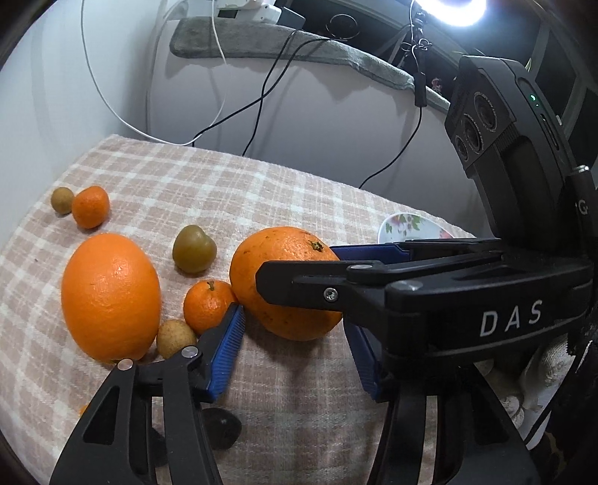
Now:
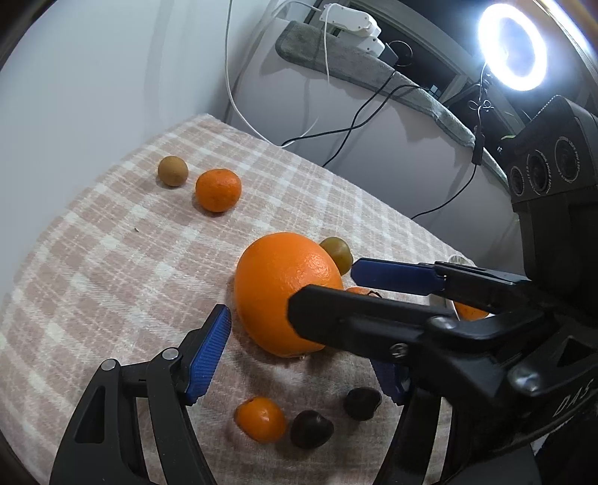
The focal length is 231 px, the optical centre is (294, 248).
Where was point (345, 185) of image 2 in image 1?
[245, 164]
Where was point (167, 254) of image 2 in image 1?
[51, 276]
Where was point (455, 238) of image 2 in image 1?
[424, 198]
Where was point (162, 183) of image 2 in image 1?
[58, 213]
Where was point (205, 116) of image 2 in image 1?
[110, 136]
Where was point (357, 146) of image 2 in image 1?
[279, 121]
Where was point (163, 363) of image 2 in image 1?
on the gripper
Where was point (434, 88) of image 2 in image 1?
[380, 51]
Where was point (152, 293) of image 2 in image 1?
[38, 309]
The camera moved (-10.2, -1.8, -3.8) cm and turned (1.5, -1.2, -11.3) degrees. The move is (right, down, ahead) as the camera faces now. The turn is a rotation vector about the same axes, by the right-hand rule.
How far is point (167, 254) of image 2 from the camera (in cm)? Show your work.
In image 1: (51, 276)
Lens distortion: too large to triangulate
Depth by eye ≈ 14.3 cm
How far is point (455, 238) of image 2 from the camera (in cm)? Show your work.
In image 1: (424, 198)
Lens distortion: too large to triangulate
Depth by eye ≈ 52.2 cm
